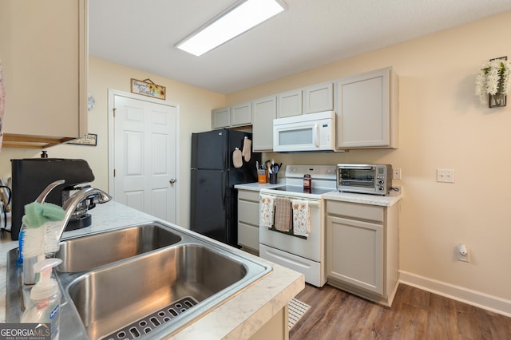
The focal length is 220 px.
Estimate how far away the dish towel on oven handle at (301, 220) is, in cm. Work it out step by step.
Edge pixels: (300, 199), (302, 236)
True span: about 35.9 cm
Apparent span = sqrt((302 - 300)^2 + (236 - 199)^2) = 37 px
Distance = focal length * true span / apparent span = 220 * 35.9 / 37 = 213.5 cm
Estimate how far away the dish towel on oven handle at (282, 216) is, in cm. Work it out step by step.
Edge pixels: (283, 197), (282, 232)
True span: about 36.0 cm
Apparent span = sqrt((283 - 282)^2 + (232 - 197)^2) = 35 px
Distance = focal length * true span / apparent span = 220 * 36.0 / 35 = 226.3 cm
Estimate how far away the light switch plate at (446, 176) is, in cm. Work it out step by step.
Edge pixels: (436, 176), (454, 176)
True span: about 16.7 cm
Apparent span = 454 - 436 = 18 px
Distance = focal length * true span / apparent span = 220 * 16.7 / 18 = 204.1 cm
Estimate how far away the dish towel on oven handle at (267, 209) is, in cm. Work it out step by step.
Edge pixels: (267, 194), (265, 226)
True span: about 35.4 cm
Apparent span = sqrt((267 - 265)^2 + (226 - 194)^2) = 32 px
Distance = focal length * true span / apparent span = 220 * 35.4 / 32 = 243.4 cm
